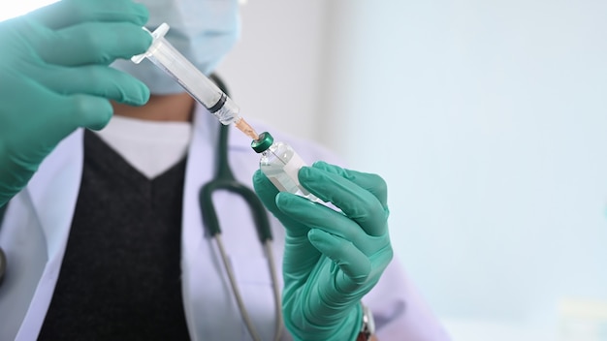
Query: Estimate the true distance between the vaccine vial @ <280, 165> and the syringe @ <193, 80>. A rough figure will do.
Result: about 7 cm
Query: Looking at this photo, what's the depth of the syringe? A rough figure will do.
Result: about 59 cm
Query: How far from the camera would you say point <16, 244> is? A rough figure will do.
Result: about 68 cm
Query: Work out how far point <297, 235> is from the camera's viewpoint. A rough figure will do.
Result: about 63 cm
Query: the depth at the vaccine vial? A rough figure will do.
Result: about 57 cm
Query: Camera-to-point <187, 291> range? A rough figure will do.
Result: about 69 cm
